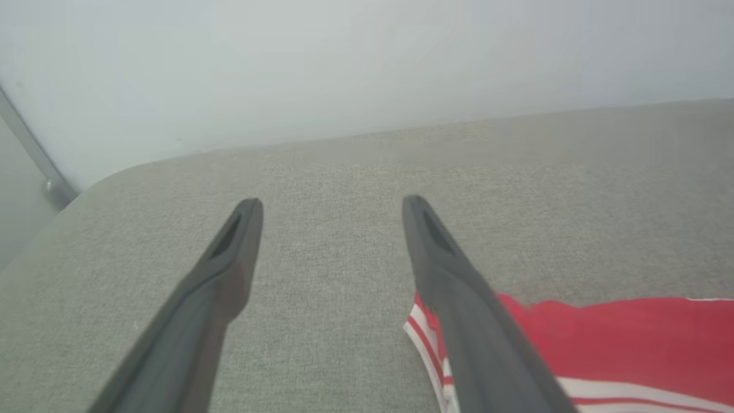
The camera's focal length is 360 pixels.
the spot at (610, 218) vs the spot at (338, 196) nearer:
The spot at (610, 218)
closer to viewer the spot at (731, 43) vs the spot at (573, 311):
The spot at (573, 311)
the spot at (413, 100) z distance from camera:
59.6 centimetres
